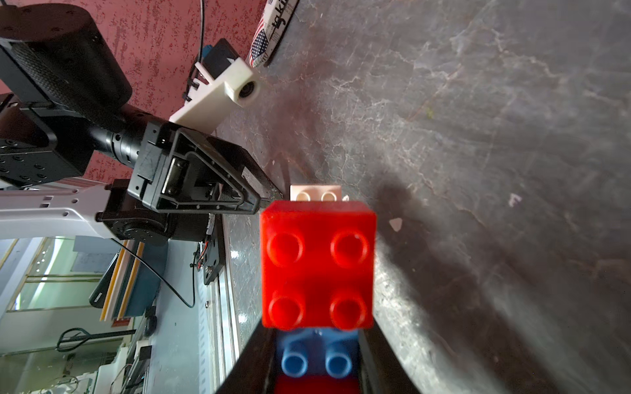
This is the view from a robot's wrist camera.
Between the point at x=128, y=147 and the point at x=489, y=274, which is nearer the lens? The point at x=489, y=274.
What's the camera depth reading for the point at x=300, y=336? 2.8 inches.
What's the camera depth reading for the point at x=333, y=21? 10.0 inches.
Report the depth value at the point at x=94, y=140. 8.5 inches.
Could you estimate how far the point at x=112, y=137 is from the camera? 8.3 inches.
